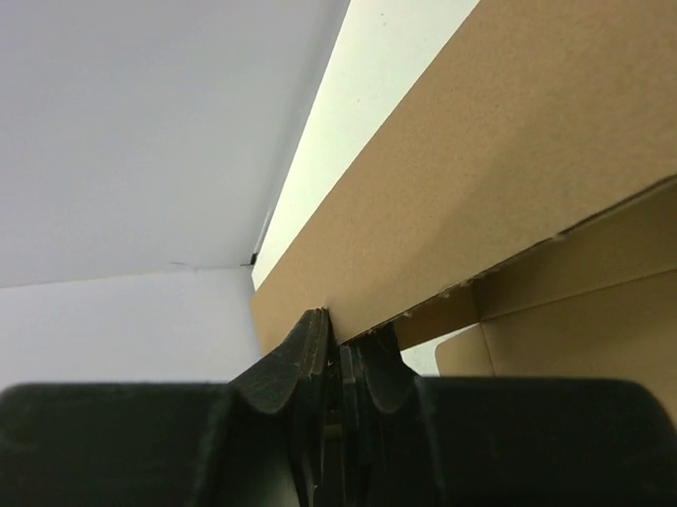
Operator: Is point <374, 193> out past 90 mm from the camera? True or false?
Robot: True.
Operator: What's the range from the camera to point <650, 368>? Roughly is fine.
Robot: Approx. 217 mm.
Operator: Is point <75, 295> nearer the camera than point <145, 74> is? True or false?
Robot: False.
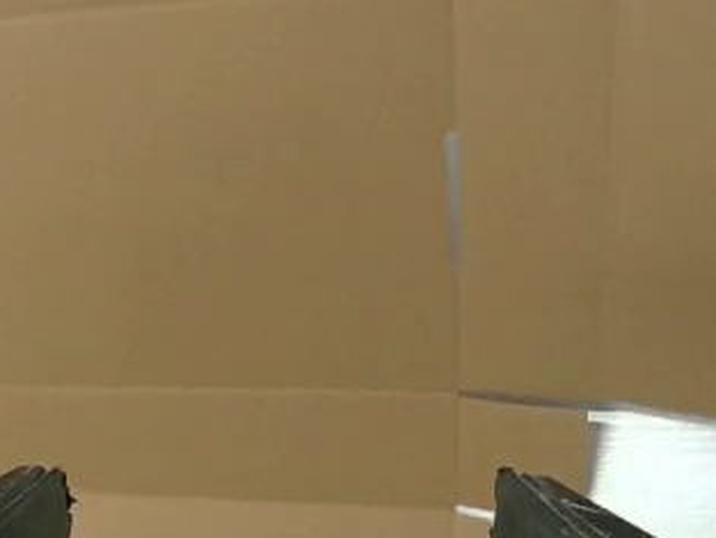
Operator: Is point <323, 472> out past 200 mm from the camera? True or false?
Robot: True.
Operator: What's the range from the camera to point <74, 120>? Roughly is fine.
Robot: Approx. 377 mm.
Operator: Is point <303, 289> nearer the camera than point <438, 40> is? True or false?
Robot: False.
